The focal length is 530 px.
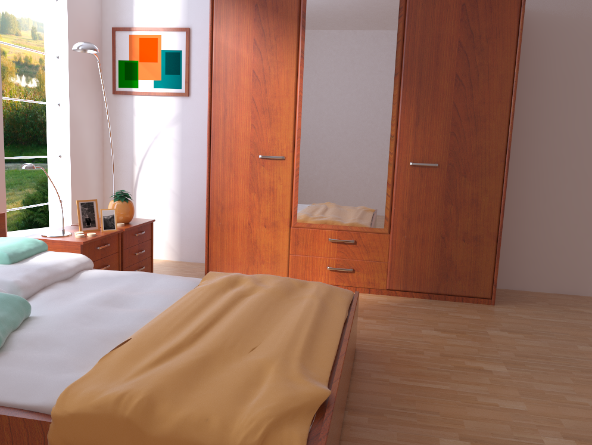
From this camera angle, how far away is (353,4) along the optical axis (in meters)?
3.39

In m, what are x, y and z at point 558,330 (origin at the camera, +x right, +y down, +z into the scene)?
(1.52, 0.63, 3.07)

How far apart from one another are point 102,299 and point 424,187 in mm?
2152

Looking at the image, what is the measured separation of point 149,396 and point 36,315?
0.91m

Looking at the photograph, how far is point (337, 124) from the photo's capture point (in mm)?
3519

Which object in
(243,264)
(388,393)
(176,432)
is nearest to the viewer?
(176,432)

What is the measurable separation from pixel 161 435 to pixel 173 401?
0.10 meters

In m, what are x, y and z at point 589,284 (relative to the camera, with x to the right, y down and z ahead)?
(2.12, 0.44, 3.83)

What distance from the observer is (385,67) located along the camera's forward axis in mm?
3414

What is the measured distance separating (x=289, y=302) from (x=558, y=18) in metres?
2.84

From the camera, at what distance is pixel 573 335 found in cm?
300

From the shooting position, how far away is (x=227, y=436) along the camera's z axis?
129 centimetres

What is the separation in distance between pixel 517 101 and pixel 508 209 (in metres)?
0.77

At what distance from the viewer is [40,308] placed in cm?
212

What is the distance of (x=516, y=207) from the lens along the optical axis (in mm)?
3840

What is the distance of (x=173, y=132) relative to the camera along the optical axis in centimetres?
421

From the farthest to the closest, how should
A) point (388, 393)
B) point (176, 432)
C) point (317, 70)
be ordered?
point (317, 70) → point (388, 393) → point (176, 432)

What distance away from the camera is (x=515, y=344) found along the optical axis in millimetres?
2824

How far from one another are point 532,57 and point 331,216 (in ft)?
5.86

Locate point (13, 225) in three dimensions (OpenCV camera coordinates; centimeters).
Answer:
(-295, 3, 550)

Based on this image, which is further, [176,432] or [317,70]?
[317,70]

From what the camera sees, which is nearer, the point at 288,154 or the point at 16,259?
the point at 16,259

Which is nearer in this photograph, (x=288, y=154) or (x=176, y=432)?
(x=176, y=432)
